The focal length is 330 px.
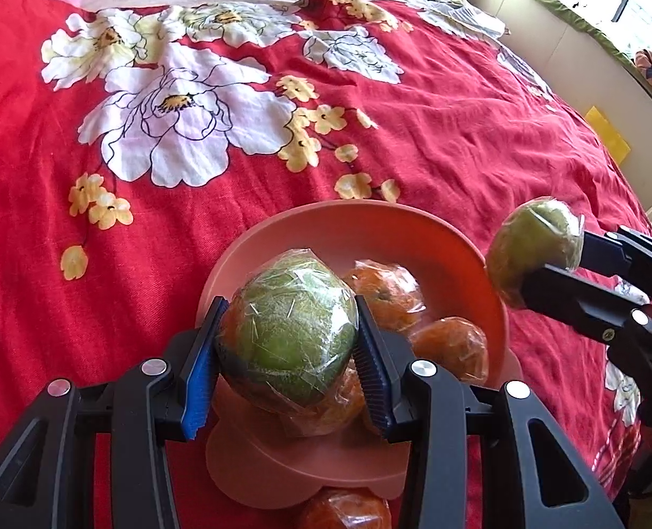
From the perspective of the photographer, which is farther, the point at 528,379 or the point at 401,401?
the point at 528,379

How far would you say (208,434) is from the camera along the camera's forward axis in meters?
0.114

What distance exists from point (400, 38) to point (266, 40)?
0.162 m

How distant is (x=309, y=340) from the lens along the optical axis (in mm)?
90

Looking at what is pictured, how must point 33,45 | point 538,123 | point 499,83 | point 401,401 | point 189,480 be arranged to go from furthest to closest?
point 499,83 → point 538,123 → point 33,45 → point 189,480 → point 401,401

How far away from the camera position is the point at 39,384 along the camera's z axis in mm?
95

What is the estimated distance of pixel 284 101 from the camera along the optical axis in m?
0.206

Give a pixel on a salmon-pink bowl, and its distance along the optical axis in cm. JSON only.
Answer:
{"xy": [373, 228], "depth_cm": 17.0}

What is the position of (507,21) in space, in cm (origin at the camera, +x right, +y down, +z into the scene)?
(103.3, -123.0, 118.3)

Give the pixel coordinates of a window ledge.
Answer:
(596,36)

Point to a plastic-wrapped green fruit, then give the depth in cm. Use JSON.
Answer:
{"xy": [287, 329], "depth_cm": 8.9}

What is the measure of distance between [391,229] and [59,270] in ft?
0.564

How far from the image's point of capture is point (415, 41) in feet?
1.096

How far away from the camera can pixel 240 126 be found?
19.1 cm

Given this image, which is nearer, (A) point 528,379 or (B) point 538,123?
(A) point 528,379

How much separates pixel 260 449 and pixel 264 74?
0.258 metres

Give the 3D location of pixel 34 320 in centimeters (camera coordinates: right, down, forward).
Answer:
(-13.2, 3.1, 10.5)

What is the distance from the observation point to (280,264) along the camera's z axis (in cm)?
10.5

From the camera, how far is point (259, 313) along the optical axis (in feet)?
0.294

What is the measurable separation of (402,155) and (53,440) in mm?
230
